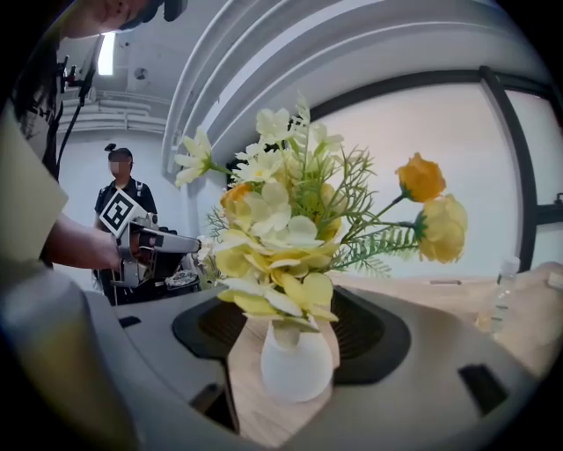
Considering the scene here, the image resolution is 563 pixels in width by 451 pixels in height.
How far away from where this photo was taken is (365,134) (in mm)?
629

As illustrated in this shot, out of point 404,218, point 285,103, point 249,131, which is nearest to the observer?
point 404,218

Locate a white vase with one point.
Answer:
[296,371]

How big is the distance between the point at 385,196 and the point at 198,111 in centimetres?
150.9

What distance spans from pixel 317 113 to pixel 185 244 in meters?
1.03

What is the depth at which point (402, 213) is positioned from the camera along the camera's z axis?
0.56 metres

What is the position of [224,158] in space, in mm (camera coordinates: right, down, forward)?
(-694, -754, 1418)

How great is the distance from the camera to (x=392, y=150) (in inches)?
21.70

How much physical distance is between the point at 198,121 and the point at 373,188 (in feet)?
4.92

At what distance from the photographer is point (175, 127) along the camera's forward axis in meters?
0.92

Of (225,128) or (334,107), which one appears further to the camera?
(225,128)

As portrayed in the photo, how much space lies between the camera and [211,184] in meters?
1.49

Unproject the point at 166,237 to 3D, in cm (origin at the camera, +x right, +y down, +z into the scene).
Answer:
(-18.4, 2.4, 17.0)

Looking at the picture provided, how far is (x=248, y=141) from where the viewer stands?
1.11m

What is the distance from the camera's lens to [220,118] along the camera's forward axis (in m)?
0.94

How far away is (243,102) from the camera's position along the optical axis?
79.3 cm

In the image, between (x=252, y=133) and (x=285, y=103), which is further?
(x=252, y=133)

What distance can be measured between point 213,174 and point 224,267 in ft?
5.81
